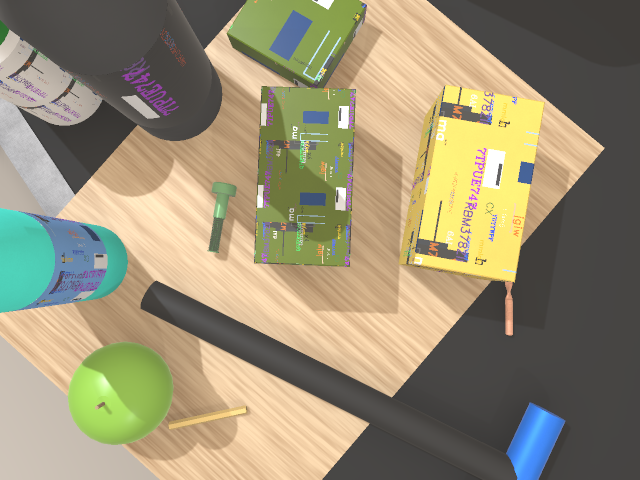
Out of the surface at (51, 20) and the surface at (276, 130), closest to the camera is the surface at (51, 20).
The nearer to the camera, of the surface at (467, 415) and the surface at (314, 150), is the surface at (314, 150).
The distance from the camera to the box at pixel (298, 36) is 41 cm.
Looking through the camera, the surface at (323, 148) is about 36 cm away.
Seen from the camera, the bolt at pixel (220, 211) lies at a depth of 42 cm.
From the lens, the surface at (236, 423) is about 42 cm away.
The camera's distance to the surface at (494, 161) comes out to 35 cm.
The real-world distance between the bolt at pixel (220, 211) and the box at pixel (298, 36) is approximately 15 cm.
